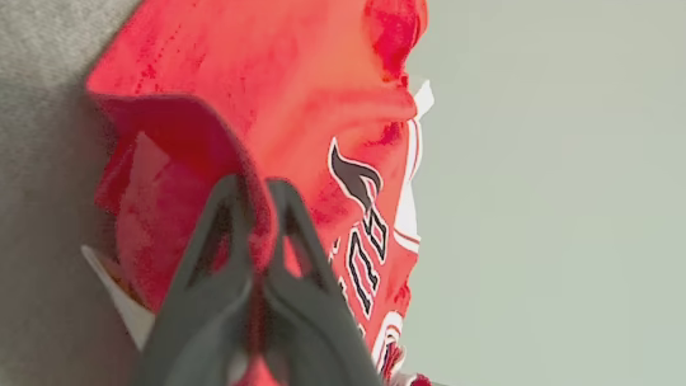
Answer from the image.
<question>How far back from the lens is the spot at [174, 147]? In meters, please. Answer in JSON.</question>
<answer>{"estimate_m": 0.118}</answer>
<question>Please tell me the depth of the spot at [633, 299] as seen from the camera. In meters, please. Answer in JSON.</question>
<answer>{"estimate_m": 1.037}</answer>
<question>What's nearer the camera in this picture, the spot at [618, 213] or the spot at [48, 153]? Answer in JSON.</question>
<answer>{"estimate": "spot at [48, 153]"}</answer>
